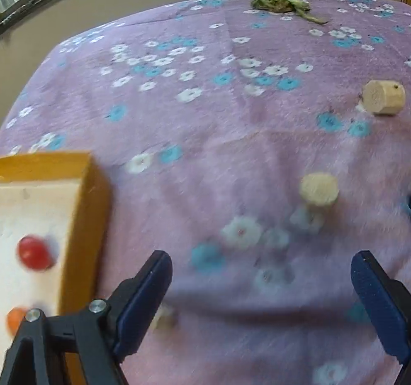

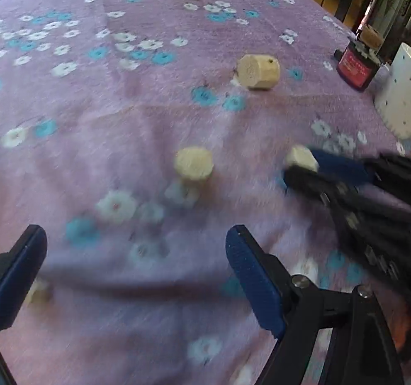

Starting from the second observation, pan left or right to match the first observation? left
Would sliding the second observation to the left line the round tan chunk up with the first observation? no
